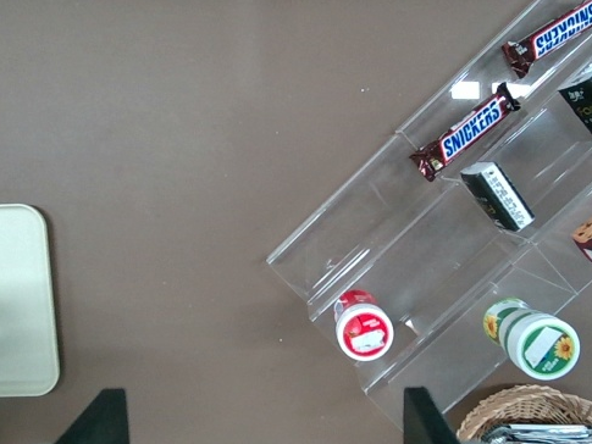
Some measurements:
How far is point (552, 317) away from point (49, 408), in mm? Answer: Looks like 622 millimetres.
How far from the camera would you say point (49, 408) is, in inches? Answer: Somewhere near 25.7 inches.
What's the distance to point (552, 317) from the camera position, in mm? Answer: Its depth is about 385 millimetres.
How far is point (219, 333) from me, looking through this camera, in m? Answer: 0.633 metres or so.
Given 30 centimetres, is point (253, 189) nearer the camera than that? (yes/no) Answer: no
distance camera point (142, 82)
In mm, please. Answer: 606 millimetres.
